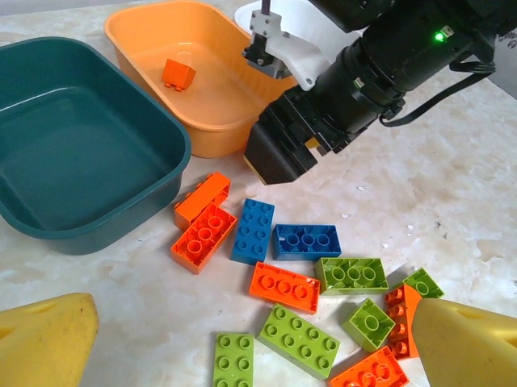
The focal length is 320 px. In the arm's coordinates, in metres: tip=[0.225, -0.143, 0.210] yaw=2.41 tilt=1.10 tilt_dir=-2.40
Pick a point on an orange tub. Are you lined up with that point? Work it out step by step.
Orange tub: at (201, 97)
Spot straight below the gripper: (208, 384)
Offset right in the image: about -0.041 m
Offset up in the image: about 0.337 m
Image right, in the arm's axes = (cos(yaw), sin(yaw)) = (cos(2.41), sin(2.41)) = (-0.744, 0.668)
Image up, in the arm's axes = (-sin(yaw), cos(yaw)) = (-0.668, -0.744)
Move = offset right * image right + offset up * image up = -0.041 * (-0.744, 0.668) + 0.337 * (-0.668, -0.744) = (-0.195, -0.278) m
Goal = tip + move = (0.225, -0.143) + (-0.195, -0.278) = (0.030, -0.421) m
Length of the move = sqrt((-0.195)^2 + (-0.278)^2) = 0.340 m
Lined up (within 0.02 m)? 0.340 >= 0.02, so no
